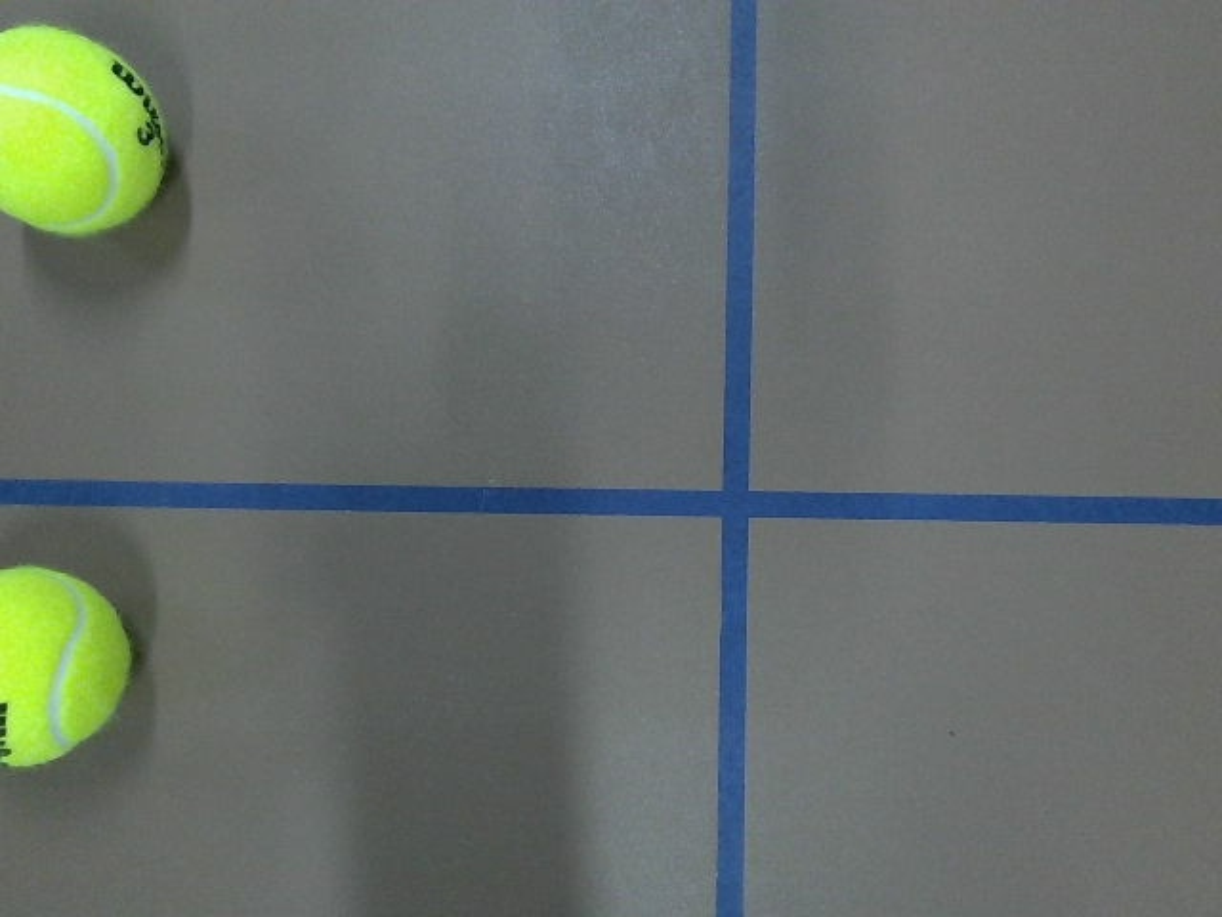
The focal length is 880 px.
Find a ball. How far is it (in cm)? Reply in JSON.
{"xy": [83, 132], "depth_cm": 29.1}
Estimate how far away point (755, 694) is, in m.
0.336
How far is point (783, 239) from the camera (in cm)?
34.0
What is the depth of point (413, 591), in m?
0.342
